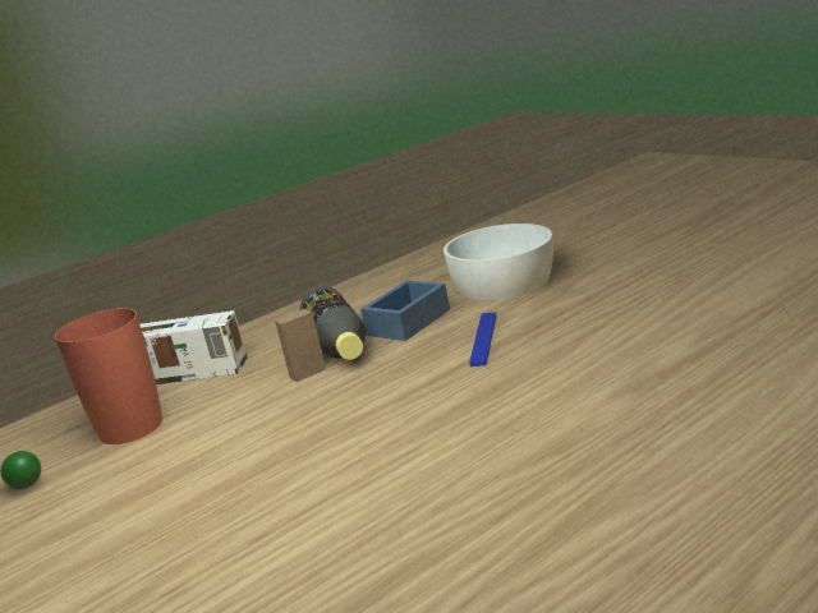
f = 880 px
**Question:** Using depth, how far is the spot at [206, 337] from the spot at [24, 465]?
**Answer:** 26 centimeters

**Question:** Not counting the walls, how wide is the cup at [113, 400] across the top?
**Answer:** 9 centimeters

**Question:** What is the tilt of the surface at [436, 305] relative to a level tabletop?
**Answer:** 90°

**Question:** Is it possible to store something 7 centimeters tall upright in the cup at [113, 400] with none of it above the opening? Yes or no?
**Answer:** Yes

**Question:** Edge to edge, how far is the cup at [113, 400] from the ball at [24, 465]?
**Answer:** 7 centimeters

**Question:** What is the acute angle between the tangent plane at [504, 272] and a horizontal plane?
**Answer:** 84°

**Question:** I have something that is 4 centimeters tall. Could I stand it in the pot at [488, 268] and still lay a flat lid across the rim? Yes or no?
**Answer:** Yes

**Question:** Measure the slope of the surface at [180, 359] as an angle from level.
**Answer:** 90°

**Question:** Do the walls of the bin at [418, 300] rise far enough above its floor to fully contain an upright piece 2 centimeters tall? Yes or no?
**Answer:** Yes

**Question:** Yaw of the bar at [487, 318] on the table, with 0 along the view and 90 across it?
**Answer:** 14°

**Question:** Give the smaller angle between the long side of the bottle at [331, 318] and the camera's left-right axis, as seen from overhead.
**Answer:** 72°

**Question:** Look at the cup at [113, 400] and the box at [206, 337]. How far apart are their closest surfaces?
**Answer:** 7 centimeters

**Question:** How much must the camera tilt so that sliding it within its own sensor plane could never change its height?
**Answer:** 69°

